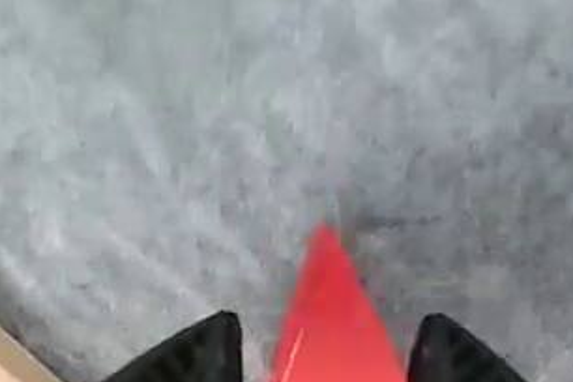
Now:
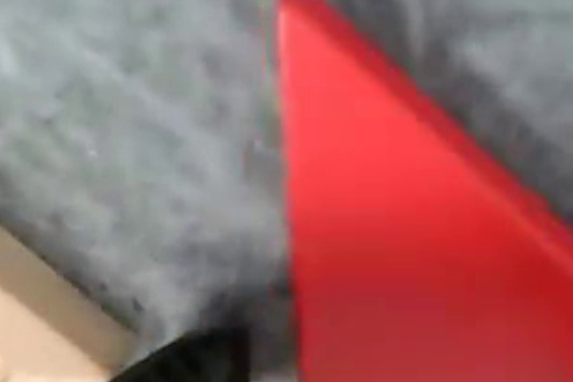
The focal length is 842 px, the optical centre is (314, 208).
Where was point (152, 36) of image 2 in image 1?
[164, 228]
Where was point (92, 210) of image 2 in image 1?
[106, 346]
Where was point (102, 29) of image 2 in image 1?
[129, 222]
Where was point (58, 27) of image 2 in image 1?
[99, 221]
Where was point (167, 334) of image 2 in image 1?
out of view
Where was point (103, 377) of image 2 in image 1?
out of view
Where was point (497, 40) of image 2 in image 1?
[387, 232]
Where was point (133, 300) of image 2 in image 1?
out of view
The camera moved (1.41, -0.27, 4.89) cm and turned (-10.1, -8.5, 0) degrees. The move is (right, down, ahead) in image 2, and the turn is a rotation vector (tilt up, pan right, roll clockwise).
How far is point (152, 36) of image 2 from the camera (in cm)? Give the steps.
Match in image 1: (164, 228)
Lens distortion: small
Without the rotation = (164, 228) rotated by (10.1, 8.5, 0) degrees = (290, 79)
Disparity in x = 290 - 152 = 138 px
Pixels from centre = 290 - 314 = -24 px
Depth = (focal length · move right - pixels from centre · move ahead) / disparity = (842 · 1.41 - (-24) · 4.89) / 138 = (1187.22 - (-117.36)) / 138 = 1304.58 / 138 = 9.5 cm
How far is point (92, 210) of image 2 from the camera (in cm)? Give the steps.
Match in image 1: (106, 346)
Lens distortion: small
Without the rotation = (106, 346) rotated by (10.1, 8.5, 0) degrees = (237, 195)
Disparity in x = 237 - 92 = 145 px
Pixels from centre = 237 - 314 = -77 px
Depth = (focal length · move right - pixels from centre · move ahead) / disparity = (842 · 1.41 - (-77) · 4.89) / 145 = (1187.22 - (-376.53)) / 145 = 1563.75 / 145 = 10.8 cm
